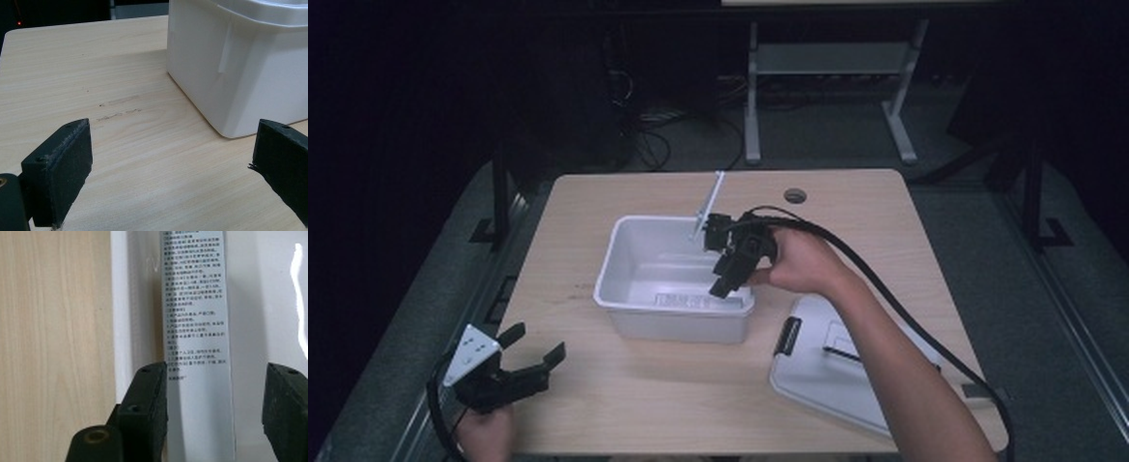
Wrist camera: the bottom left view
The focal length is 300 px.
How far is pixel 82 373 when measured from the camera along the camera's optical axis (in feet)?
0.86

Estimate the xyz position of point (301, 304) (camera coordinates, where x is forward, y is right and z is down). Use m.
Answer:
(0.240, 0.123, -0.035)

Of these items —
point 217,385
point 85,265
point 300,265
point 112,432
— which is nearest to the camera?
point 112,432

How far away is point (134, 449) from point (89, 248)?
236 millimetres

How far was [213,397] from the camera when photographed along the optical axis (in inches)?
5.98

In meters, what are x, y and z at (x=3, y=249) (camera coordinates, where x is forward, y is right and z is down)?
(0.287, -0.133, -0.086)

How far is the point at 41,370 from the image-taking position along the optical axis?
26.7 centimetres

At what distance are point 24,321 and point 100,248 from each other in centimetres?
9.2

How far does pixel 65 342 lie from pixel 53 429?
0.245 ft

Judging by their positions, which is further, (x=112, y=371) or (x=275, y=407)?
(x=112, y=371)

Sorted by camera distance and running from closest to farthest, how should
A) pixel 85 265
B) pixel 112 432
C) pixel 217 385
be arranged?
pixel 112 432 → pixel 217 385 → pixel 85 265

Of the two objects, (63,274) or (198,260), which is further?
(63,274)

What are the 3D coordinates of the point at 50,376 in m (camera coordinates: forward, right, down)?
(0.265, -0.088, 0.026)

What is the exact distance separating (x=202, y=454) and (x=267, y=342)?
13.0 cm

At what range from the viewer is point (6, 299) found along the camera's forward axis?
28.0cm

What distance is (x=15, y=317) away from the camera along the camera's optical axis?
0.908 feet

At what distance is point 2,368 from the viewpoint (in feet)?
0.89

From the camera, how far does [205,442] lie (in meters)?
0.15

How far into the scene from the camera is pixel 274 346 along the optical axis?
0.24 metres

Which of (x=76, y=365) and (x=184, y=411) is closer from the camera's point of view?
(x=184, y=411)

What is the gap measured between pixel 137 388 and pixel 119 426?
15 millimetres

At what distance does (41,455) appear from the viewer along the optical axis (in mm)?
257

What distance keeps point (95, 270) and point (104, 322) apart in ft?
0.15
